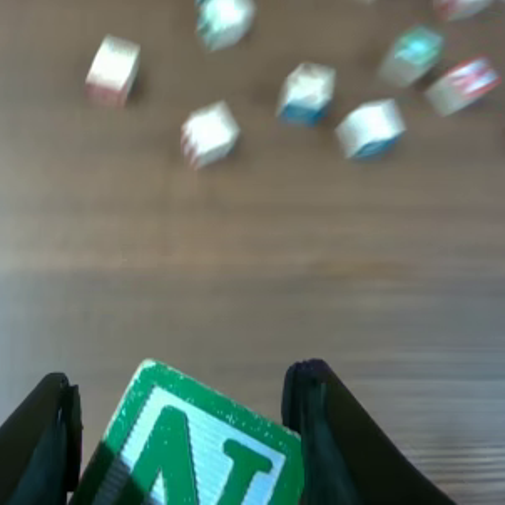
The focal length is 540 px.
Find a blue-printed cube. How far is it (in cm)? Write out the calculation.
Pixel: (308, 84)
Edge pixels: (283, 88), (330, 99)
Apparent size = sqrt((330 - 283)^2 + (99 - 88)^2) = 48 px
True size: about 3.9 cm
Distance = focal length * true size / apparent size = 540 * 3.9 / 48 = 43.9 cm
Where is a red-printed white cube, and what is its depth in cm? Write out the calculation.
Pixel: (111, 76)
Edge pixels: (92, 64), (134, 80)
Apparent size = sqrt((134 - 92)^2 + (80 - 64)^2) = 45 px
True size: about 3.5 cm
Distance = focal length * true size / apparent size = 540 * 3.5 / 45 = 42.0 cm
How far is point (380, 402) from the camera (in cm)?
38.8
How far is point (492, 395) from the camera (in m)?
0.40
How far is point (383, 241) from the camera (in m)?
0.43
